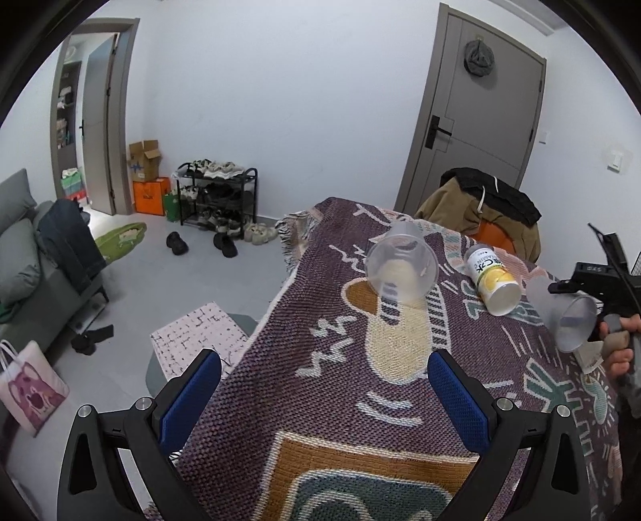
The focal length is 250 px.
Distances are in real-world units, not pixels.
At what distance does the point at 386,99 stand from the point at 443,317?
4.983 ft

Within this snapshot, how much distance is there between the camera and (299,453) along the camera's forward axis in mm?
140

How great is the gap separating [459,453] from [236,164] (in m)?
1.962

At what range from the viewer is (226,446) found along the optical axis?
11.8cm

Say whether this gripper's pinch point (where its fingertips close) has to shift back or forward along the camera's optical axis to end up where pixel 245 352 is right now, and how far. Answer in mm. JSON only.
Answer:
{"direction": "forward", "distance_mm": 32}

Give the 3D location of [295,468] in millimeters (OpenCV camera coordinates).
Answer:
(-18, 130, 131)

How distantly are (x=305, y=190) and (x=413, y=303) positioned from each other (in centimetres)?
155.7

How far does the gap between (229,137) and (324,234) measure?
167.3 centimetres

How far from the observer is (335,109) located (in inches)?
51.75

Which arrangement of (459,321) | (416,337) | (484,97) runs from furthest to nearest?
(484,97) → (459,321) → (416,337)

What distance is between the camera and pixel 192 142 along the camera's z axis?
1573 millimetres

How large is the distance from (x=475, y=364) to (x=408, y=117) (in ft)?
5.129

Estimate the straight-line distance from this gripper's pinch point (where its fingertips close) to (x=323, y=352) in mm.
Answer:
93

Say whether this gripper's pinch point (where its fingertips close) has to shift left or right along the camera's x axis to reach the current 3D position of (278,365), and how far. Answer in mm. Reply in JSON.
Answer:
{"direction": "left", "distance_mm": 32}

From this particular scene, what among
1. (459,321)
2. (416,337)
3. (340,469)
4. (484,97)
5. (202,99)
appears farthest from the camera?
(202,99)

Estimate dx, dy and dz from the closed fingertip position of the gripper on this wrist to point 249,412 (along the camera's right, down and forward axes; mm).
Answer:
(-49, 55, 12)

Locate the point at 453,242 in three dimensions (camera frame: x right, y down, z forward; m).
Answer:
(0.250, -0.069, 0.422)

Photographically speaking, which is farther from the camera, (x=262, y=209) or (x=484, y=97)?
(x=262, y=209)

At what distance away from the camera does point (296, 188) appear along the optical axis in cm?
169.2

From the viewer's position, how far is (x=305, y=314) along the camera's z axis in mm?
225

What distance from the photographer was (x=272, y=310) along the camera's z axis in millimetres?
202

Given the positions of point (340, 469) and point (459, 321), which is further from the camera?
point (459, 321)

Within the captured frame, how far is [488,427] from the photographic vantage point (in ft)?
0.180

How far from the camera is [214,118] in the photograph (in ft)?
4.714

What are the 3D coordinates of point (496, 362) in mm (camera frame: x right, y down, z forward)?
(214, 102, 234)

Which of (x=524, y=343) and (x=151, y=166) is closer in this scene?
(x=524, y=343)

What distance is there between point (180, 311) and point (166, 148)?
1.528 metres
